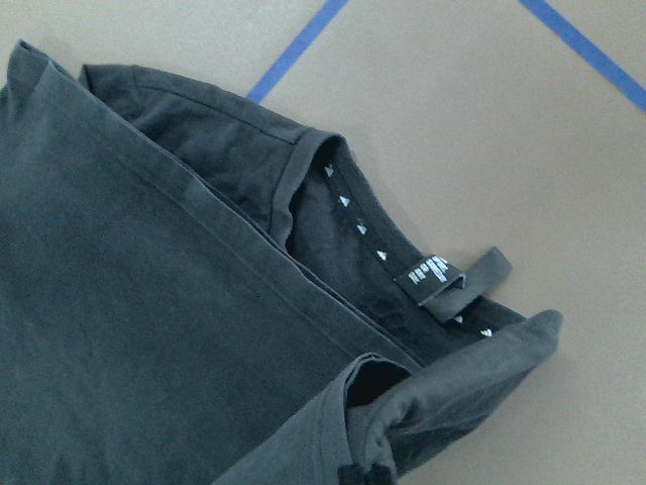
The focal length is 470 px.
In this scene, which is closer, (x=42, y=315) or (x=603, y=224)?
(x=603, y=224)

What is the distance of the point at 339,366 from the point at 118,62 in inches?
9.72

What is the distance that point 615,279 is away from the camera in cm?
27.3

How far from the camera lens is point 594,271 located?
0.275m

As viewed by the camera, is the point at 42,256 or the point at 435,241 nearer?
the point at 435,241

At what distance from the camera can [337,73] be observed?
0.292 m

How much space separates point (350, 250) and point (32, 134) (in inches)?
9.14

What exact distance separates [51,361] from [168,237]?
11.6 cm

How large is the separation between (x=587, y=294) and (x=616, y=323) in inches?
0.92

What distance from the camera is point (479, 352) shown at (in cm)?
22.8

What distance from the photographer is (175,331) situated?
0.980ft

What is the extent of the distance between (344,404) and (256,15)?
0.809ft

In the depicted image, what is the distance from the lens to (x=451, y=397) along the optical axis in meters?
0.203

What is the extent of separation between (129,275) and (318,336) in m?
0.130

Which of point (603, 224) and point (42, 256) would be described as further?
point (42, 256)

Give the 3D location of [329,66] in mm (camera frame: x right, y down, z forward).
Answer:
(3, -110, 293)

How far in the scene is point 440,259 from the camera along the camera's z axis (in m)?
0.278

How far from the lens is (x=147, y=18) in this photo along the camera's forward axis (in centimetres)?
31.0

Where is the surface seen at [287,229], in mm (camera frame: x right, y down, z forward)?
(-23, -7, 292)

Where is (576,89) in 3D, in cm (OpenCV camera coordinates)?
(14.8, -8.9, 27.3)

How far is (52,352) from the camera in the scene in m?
0.312
